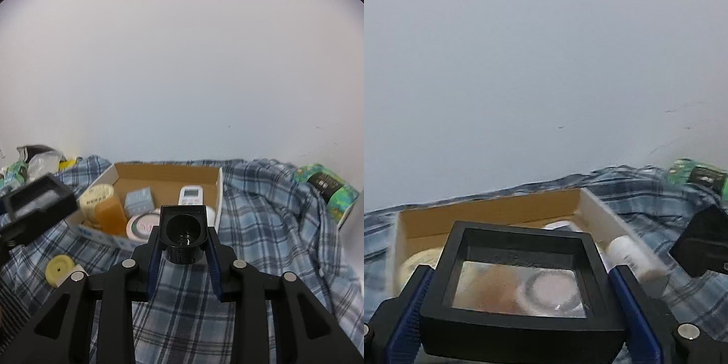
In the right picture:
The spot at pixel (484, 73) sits 39.4 cm from the camera.
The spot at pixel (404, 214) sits 32.5 cm from the camera.
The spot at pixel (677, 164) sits 46.7 cm from the camera.
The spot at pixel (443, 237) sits 34.6 cm from the camera.
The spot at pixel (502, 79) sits 41.0 cm from the camera.
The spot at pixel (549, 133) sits 47.7 cm from the camera.
